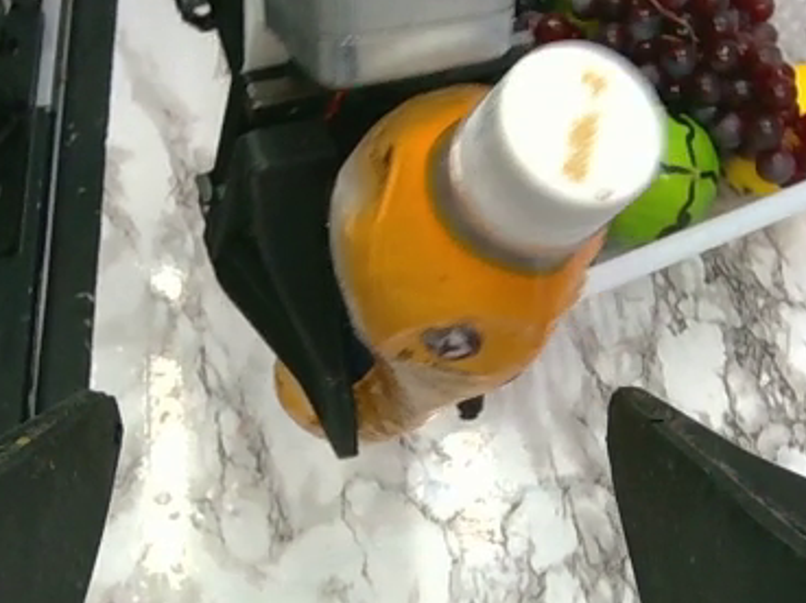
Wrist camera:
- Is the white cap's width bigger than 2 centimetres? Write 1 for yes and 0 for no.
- 1
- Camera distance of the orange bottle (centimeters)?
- 14.8 centimetres.
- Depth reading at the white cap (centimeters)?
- 13.4 centimetres.
